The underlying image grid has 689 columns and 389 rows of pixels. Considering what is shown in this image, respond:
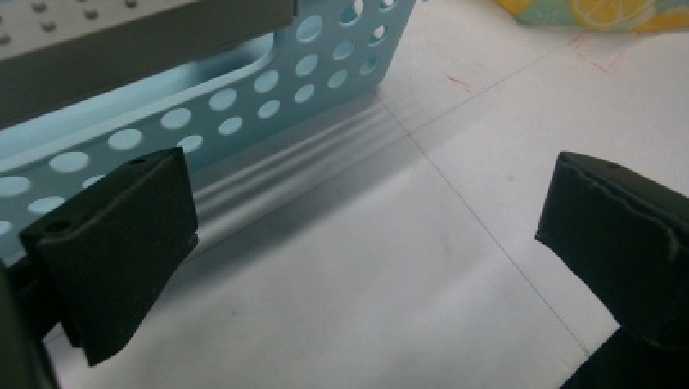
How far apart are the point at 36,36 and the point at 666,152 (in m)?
0.230

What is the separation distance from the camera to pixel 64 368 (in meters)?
0.102

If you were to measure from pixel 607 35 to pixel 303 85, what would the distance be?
182 millimetres

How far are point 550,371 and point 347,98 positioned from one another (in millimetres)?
130

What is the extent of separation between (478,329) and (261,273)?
0.080m

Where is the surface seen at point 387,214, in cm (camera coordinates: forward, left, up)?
(13.9, -1.7, -0.8)

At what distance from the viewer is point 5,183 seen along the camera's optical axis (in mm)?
91

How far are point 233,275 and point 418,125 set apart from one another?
99 millimetres

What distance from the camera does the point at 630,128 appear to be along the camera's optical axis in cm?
17.1

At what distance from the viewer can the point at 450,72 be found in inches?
6.78

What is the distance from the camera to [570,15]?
0.190 meters

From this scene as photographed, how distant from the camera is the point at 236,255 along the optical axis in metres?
0.127

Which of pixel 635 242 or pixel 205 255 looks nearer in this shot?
pixel 635 242

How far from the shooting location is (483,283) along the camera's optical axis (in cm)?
13.3

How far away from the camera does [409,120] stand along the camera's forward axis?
6.25 inches

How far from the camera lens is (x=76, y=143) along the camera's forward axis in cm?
8.7

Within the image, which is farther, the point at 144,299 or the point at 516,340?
the point at 516,340

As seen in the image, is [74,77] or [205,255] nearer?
[74,77]

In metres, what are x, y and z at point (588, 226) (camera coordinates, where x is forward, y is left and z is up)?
(0.071, -0.049, -0.006)

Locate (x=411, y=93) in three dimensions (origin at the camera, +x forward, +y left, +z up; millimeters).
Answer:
(165, -31, 47)

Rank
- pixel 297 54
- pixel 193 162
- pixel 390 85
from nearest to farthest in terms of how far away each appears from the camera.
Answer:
1. pixel 297 54
2. pixel 193 162
3. pixel 390 85

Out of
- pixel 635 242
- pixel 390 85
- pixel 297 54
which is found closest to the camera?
pixel 635 242

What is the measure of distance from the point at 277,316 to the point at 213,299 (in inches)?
0.88
